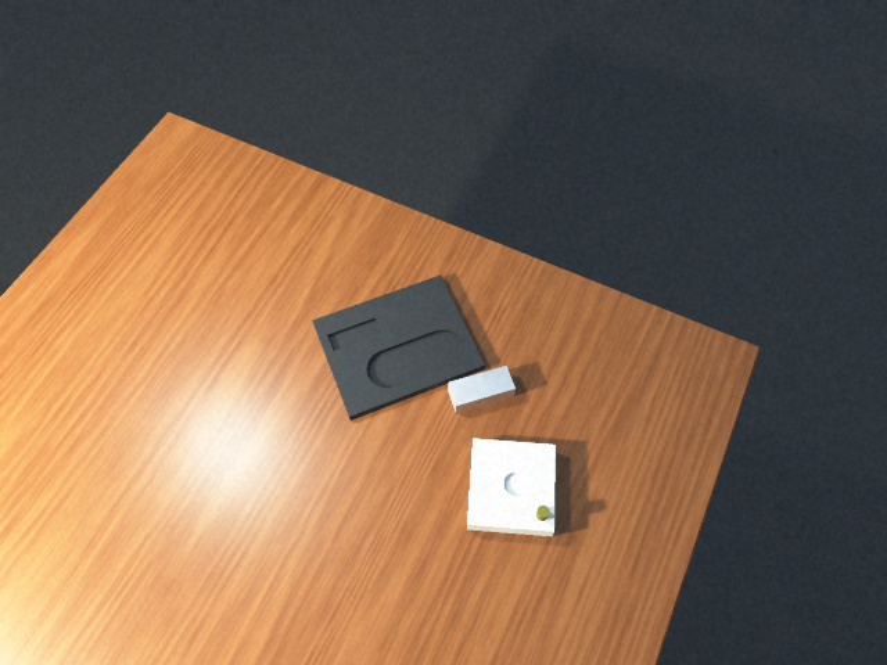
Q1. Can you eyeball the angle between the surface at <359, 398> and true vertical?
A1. approximately 90 degrees

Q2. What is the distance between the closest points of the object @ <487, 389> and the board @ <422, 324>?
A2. approximately 0.7 cm

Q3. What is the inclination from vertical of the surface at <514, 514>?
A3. approximately 90 degrees

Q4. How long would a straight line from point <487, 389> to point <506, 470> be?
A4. approximately 8.6 cm

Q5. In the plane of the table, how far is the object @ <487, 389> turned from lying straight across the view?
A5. approximately 17 degrees

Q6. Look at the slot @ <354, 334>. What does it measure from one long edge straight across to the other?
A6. approximately 2.1 cm

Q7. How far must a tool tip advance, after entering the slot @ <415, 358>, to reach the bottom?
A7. approximately 0.6 cm

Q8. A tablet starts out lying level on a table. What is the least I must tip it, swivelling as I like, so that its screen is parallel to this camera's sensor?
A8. approximately 28 degrees

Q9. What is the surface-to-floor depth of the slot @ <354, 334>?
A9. approximately 0.5 cm

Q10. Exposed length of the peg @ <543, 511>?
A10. approximately 1.3 cm

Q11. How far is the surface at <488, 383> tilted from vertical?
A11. approximately 90 degrees

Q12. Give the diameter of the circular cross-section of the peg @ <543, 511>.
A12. approximately 1.2 cm

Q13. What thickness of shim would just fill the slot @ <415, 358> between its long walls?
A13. approximately 4.5 cm

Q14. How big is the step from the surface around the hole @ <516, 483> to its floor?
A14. approximately 0.4 cm

